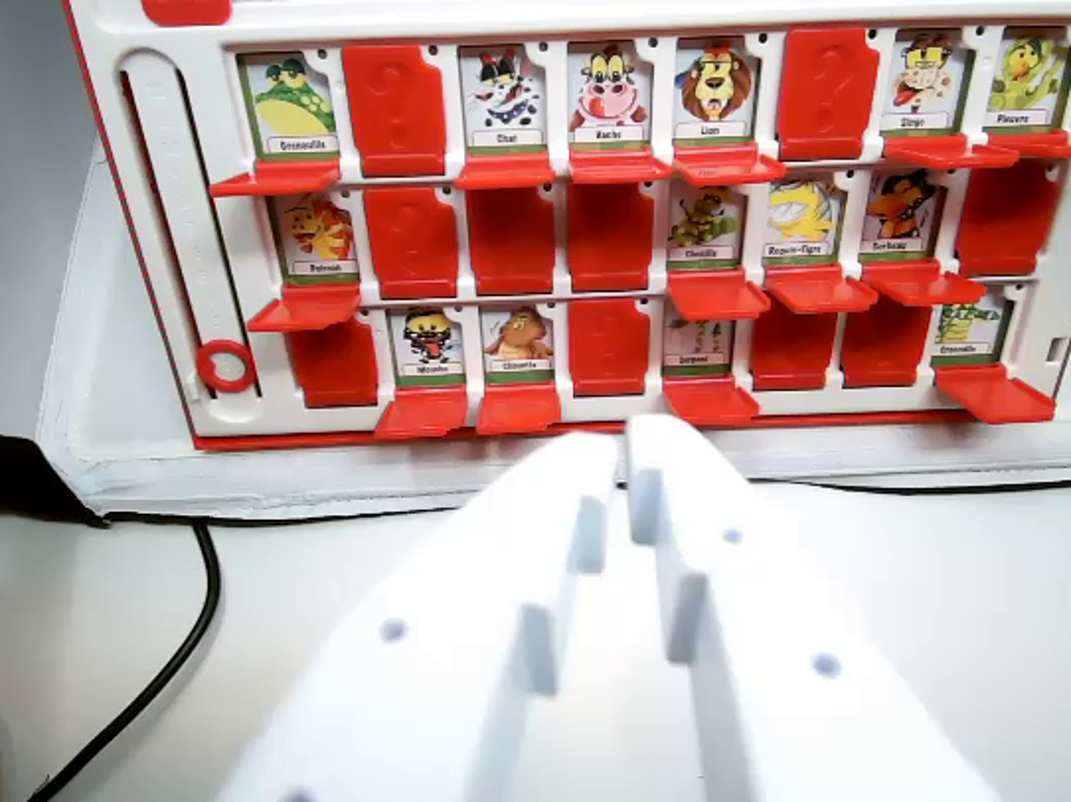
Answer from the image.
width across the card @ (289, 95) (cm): 2.6
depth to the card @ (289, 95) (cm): 20.3
